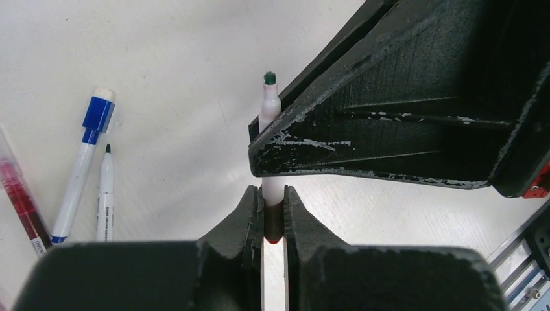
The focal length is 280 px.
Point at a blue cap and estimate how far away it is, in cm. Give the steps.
Pixel: (102, 105)
Edges: (89, 143), (107, 89)
Size in pixels = sqrt((107 - 89)^2 + (143 - 89)^2) = 57 px
True size: about 4.1 cm
Depth = focal length * true size / size in pixels = 280 * 4.1 / 57 = 20.1 cm
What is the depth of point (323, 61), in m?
0.092
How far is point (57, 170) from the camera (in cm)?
19.7
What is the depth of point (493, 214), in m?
0.316
